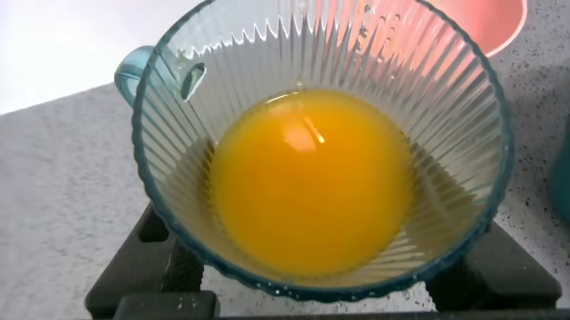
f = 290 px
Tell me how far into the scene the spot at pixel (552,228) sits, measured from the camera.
8.5 inches.
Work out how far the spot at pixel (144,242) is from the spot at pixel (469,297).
3.3 inches.
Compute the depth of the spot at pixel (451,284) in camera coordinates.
3.0 inches.
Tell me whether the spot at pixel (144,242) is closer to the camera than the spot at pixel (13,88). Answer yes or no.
Yes.
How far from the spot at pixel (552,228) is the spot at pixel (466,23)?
7.2 inches.
